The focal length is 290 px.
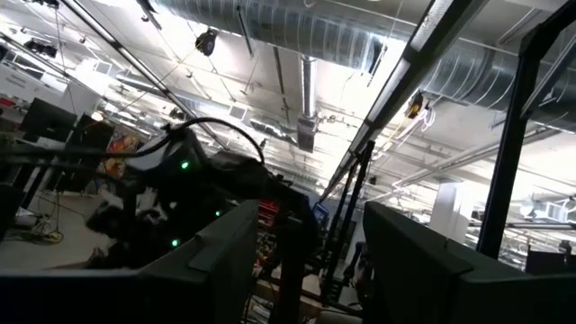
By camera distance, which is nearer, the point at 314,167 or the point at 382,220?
the point at 382,220

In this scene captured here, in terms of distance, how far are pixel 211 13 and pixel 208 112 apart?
3.284 m

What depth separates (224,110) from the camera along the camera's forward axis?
5.508 metres

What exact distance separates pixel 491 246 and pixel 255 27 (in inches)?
89.32

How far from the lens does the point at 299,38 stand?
2282mm

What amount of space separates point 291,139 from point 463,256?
220.86 inches

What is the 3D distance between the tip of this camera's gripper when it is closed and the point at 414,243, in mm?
43

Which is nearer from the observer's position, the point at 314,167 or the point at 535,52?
the point at 535,52

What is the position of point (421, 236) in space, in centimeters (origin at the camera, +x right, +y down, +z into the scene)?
(3.4, 1.9, 7.6)

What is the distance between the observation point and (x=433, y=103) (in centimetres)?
331.7

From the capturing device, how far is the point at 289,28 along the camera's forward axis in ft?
7.357

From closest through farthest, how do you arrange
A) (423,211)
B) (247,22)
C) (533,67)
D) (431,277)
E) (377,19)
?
1. (431,277)
2. (533,67)
3. (377,19)
4. (247,22)
5. (423,211)

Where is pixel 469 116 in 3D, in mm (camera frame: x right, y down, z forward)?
(2042, -545, 3287)

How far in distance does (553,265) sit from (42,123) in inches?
220.92

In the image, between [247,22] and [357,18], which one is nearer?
[357,18]

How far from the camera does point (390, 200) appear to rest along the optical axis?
212.92 inches

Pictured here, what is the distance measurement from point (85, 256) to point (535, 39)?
4.290 metres

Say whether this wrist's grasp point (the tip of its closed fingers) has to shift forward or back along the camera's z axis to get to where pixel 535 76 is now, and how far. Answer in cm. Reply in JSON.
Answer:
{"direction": "forward", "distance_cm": 59.8}

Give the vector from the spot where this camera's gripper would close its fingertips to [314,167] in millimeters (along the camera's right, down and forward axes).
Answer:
(462, 46, 5485)

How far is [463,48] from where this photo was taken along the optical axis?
2.131 m

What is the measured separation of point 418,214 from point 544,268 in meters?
2.718

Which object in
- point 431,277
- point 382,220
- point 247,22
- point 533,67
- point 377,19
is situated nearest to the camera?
point 431,277

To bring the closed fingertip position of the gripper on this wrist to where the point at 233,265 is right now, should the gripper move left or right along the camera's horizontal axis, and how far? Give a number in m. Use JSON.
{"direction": "left", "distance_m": 0.024}

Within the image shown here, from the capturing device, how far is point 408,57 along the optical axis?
1688 millimetres

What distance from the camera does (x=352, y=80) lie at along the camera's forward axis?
11.167 feet

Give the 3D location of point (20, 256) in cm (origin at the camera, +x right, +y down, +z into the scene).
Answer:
(-269.0, 92.3, 287.7)

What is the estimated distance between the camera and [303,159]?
18.547 ft
